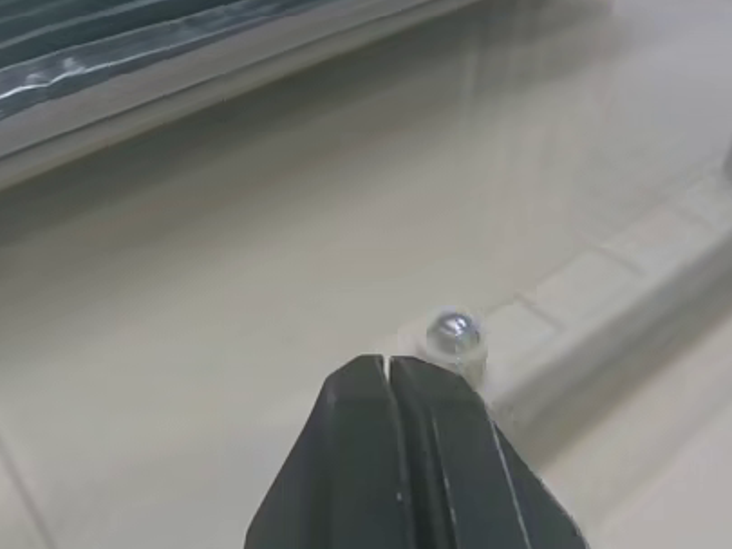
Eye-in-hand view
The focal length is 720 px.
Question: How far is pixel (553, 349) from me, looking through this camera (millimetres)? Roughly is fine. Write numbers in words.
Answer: One hundred forty-two millimetres.

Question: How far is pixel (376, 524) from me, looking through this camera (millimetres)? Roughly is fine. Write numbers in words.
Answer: Sixty-one millimetres.

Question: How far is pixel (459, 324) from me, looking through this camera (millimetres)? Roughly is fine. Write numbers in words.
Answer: One hundred twenty-six millimetres.

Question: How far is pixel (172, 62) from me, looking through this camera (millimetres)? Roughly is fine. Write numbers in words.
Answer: One hundred ninety-seven millimetres.

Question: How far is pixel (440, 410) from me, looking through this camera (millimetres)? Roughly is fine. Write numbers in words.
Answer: Seventy-five millimetres.

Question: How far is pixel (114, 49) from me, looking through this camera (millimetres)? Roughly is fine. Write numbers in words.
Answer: Two hundred fourteen millimetres.

